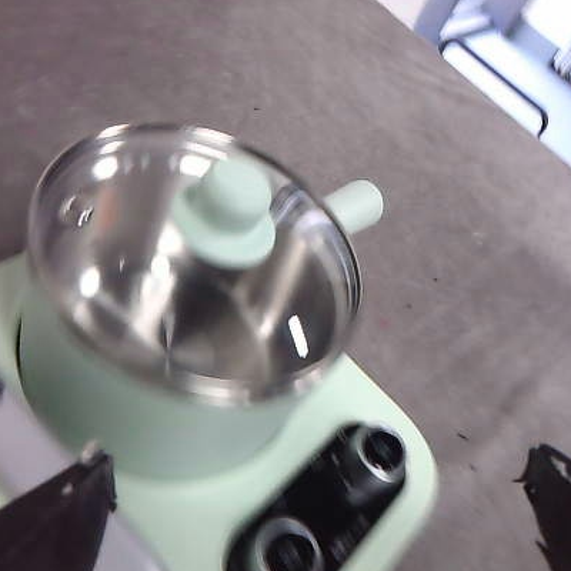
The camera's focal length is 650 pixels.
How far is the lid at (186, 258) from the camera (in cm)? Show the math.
Actual size ≈ 15.3 cm
Endpoints: (42, 177), (342, 347)
Apparent size = sqrt((342 - 42)^2 + (347 - 177)^2) = 345 px
Depth = focal length * actual size / apparent size = 650 * 15.3 / 345 = 28.8 cm
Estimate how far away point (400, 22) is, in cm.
90.7
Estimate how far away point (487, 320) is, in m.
0.591
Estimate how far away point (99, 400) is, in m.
0.270
